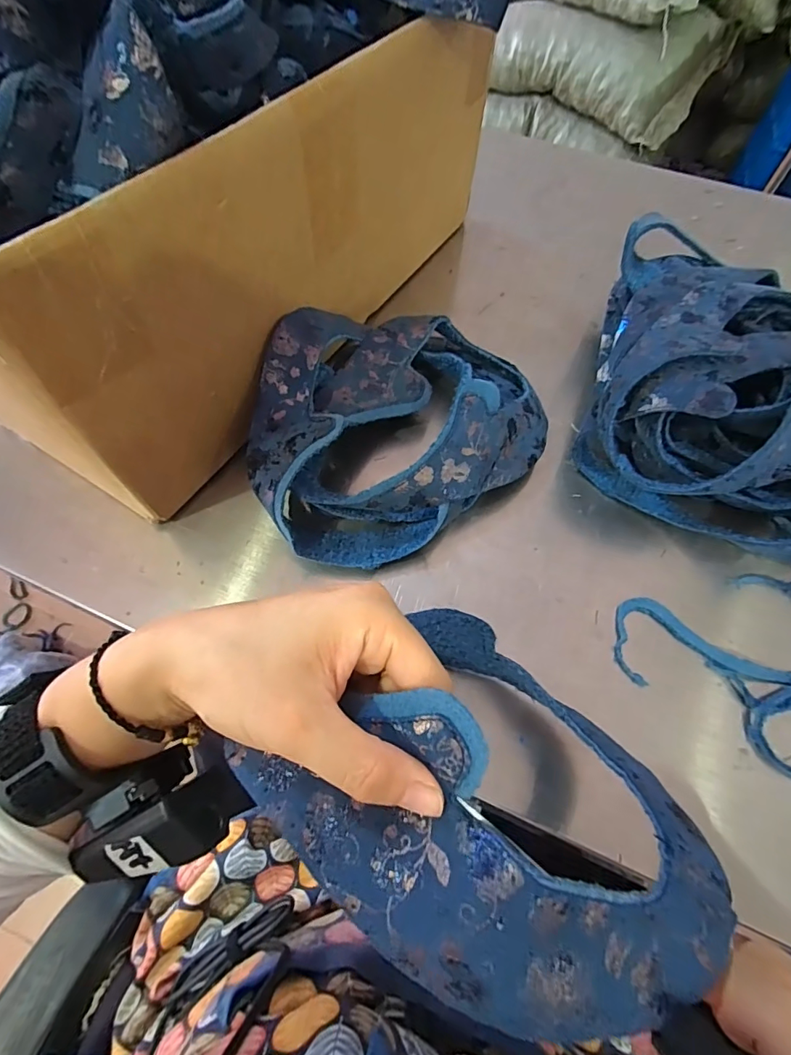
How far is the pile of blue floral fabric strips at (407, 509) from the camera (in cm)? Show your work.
Edge pixels: (248, 435), (547, 435)
Actual size ≈ 23.3 cm
Apparent size = 547 - 248 = 299 px
Focal length ≈ 460 px
Distance = focal length · actual size / apparent size = 460 · 23.3 / 299 = 35.8 cm
